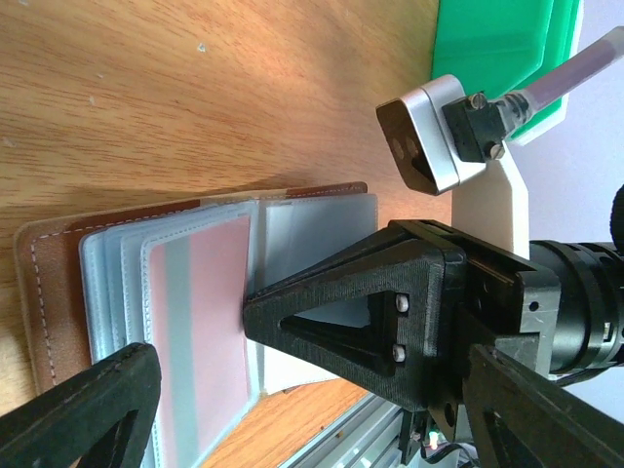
- What left-right shift would put the TCP in line with the white bracket at pixel (487, 210)? A rough figure will do.
- right: 7 cm
- Is the white bracket at pixel (487, 210) beyond where the jaws end up after a 4.9 cm advance along their pointing direction? Answer yes or no.
- yes
- quick one: wrist camera frame, up or down for the fingers to point at the white bracket at pixel (487, 210)
- up
